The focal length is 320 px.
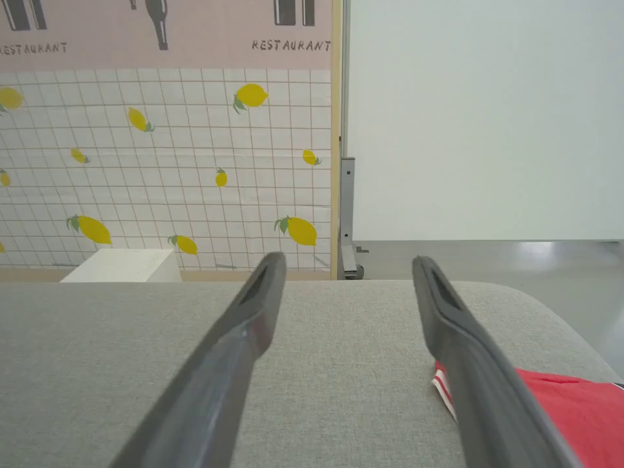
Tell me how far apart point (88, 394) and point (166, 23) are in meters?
0.750

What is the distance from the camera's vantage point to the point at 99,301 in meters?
0.405

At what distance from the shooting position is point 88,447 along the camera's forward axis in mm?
237

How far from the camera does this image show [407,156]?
0.968 metres

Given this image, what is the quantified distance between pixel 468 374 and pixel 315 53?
30.96 inches

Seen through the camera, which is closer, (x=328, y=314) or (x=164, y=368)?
(x=164, y=368)

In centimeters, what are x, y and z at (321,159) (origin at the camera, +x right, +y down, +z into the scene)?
(2.7, -19.0, 82.2)

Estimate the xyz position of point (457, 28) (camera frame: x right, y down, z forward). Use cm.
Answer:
(38.3, -54.1, 80.7)

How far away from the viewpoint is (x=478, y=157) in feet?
3.126

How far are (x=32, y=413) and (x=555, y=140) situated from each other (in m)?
1.237

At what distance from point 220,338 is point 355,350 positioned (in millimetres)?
259

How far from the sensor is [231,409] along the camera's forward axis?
0.234 feet

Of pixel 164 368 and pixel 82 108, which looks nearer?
pixel 164 368

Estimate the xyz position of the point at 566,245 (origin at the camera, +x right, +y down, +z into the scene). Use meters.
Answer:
(0.998, 0.045, 1.176)

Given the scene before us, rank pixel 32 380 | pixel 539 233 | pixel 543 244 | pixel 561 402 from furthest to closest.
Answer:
pixel 543 244
pixel 539 233
pixel 32 380
pixel 561 402

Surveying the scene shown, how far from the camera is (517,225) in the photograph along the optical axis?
104.4cm

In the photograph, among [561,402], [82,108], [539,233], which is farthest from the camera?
[539,233]

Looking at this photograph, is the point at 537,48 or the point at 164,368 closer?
the point at 164,368

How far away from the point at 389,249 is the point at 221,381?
1137mm

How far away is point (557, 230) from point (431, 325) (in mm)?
1258

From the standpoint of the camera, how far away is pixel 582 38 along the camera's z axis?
78.5cm

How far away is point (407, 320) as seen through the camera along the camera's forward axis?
0.355m

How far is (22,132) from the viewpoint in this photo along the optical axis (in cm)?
83.9
